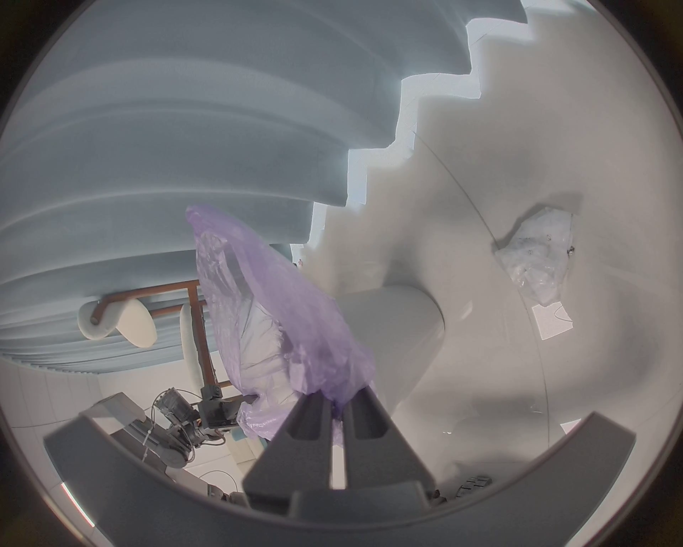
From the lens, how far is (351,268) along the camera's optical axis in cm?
48.9

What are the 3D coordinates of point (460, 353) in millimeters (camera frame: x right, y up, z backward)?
(226, -152, -296)

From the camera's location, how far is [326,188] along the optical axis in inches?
15.15

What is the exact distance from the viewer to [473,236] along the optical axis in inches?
10.27

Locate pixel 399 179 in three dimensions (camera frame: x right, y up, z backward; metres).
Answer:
(0.121, 0.192, -0.346)

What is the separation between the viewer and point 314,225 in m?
0.588

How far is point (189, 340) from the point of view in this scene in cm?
41.2

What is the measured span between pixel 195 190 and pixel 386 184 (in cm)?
36.2

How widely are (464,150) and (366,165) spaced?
0.736 feet

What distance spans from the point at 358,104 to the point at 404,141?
14.3 centimetres

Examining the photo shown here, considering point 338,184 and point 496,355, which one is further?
point 338,184

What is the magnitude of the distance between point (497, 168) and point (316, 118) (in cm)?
29.5

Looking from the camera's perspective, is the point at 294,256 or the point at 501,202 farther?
the point at 294,256

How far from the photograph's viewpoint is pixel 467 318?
28.3cm

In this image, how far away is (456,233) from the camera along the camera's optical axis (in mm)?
282

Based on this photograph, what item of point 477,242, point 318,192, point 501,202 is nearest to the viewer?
point 501,202

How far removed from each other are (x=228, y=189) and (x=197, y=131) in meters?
0.112

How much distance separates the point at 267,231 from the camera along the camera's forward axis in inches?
19.12

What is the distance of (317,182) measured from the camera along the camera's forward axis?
14.40 inches

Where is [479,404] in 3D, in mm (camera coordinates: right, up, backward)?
(273, -258, -260)

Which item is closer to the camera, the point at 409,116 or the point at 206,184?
the point at 206,184

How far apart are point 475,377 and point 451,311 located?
0.141 metres

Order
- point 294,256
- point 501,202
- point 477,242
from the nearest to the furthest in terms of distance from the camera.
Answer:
point 501,202
point 477,242
point 294,256
